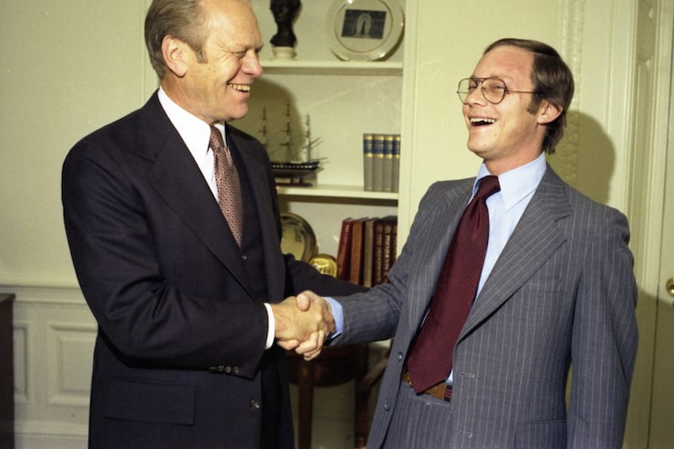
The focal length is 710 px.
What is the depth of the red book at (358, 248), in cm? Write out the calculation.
Opposite edges: (358, 219), (355, 283)
Physical span ~ 28.0 cm
Span in the image = sqrt((358 - 355)**2 + (283 - 219)**2) = 64 px
Depth = focal length * physical span / span in the image = 710 * 28.0 / 64 = 310.6 cm
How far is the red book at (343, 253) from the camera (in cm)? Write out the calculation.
Opposite edges: (345, 219), (341, 279)
Physical span ~ 26.5 cm
Span in the image = sqrt((345 - 341)**2 + (279 - 219)**2) = 60 px
Depth = focal length * physical span / span in the image = 710 * 26.5 / 60 = 313.6 cm
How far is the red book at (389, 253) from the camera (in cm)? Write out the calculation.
Opposite edges: (390, 217), (385, 280)
Physical span ~ 26.6 cm
Span in the image = sqrt((390 - 385)**2 + (280 - 217)**2) = 63 px
Depth = focal length * physical span / span in the image = 710 * 26.6 / 63 = 299.8 cm
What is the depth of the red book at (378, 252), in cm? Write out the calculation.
Opposite edges: (378, 219), (376, 284)
Physical span ~ 28.1 cm
Span in the image = sqrt((378 - 376)**2 + (284 - 219)**2) = 65 px
Depth = focal length * physical span / span in the image = 710 * 28.1 / 65 = 306.9 cm
